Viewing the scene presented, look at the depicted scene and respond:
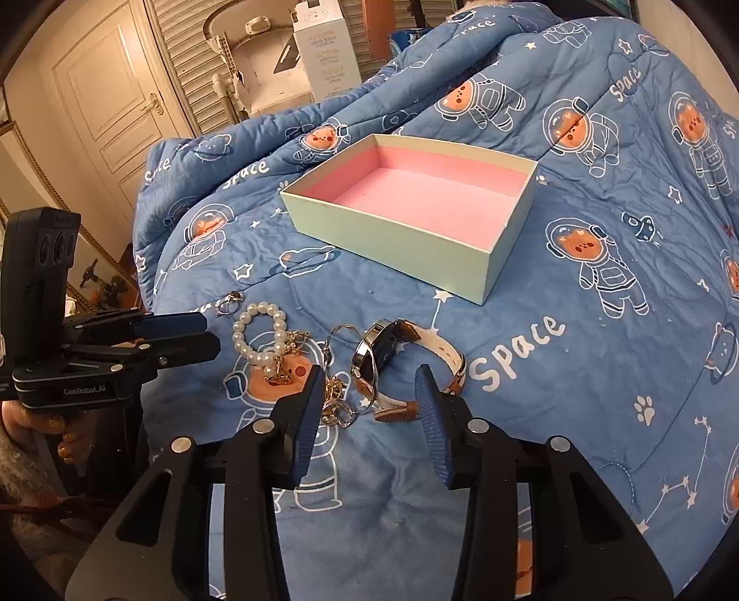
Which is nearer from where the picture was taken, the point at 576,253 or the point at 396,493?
the point at 396,493

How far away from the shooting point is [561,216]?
0.734 feet

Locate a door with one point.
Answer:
(110, 93)

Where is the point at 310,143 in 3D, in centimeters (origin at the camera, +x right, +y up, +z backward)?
(-8.1, 21.5, -34.7)

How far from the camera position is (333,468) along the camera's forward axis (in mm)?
134

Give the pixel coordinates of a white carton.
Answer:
(323,50)

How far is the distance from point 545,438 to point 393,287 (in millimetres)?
146

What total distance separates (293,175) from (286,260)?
17.4 cm

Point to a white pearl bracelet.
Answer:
[260, 334]

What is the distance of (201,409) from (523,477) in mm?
194

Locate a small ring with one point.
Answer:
(229,303)

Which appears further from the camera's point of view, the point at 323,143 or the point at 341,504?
the point at 323,143

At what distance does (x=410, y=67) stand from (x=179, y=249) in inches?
15.58

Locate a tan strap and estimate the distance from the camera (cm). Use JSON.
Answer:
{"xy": [440, 349], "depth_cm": 16.7}

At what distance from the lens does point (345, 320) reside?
0.20m

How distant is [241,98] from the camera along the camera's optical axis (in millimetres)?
924

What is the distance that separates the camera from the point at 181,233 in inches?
12.24

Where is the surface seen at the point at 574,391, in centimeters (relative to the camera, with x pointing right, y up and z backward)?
(12.2, -5.5, -13.0)

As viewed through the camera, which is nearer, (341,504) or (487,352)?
(341,504)

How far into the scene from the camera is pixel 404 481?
12.5 centimetres

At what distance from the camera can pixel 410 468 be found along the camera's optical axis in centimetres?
12.8

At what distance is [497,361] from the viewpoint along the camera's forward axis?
0.16m
